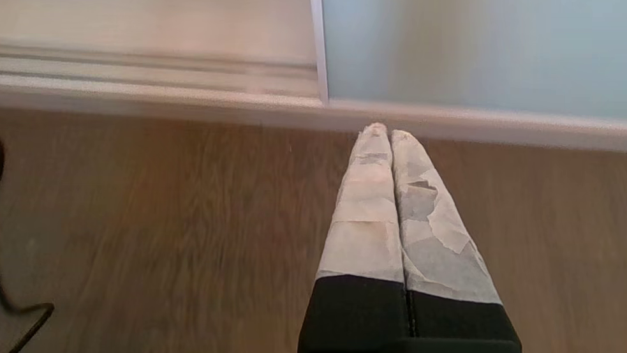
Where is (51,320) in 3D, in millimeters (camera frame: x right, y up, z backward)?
(-431, -236, -722)

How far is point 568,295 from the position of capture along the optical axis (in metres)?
0.690

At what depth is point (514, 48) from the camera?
0.575 metres

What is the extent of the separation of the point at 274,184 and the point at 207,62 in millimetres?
278

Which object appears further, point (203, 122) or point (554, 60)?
point (203, 122)

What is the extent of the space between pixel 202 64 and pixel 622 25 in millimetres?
708

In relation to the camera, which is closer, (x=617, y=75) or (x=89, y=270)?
(x=617, y=75)

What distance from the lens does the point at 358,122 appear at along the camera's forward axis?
2.602ft

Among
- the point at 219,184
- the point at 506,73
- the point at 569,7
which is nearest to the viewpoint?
the point at 569,7

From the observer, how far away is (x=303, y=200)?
778 mm

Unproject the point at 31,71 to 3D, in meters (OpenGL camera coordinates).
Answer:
(-0.550, 0.207, -0.843)

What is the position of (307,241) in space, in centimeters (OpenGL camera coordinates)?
(-0.8, -11.6, -74.7)

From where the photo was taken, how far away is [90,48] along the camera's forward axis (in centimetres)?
85.4

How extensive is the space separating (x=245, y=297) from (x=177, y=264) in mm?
137

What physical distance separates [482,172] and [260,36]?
52.3cm

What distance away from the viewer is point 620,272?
69.7cm

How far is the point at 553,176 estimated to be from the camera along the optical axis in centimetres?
76.7

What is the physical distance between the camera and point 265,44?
0.833 m

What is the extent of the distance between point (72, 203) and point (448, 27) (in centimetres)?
72.9

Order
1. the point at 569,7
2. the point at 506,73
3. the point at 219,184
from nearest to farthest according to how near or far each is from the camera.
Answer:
the point at 569,7
the point at 506,73
the point at 219,184

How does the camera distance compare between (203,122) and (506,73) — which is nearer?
(506,73)

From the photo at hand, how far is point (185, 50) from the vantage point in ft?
2.753

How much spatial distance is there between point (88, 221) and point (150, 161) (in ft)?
0.496
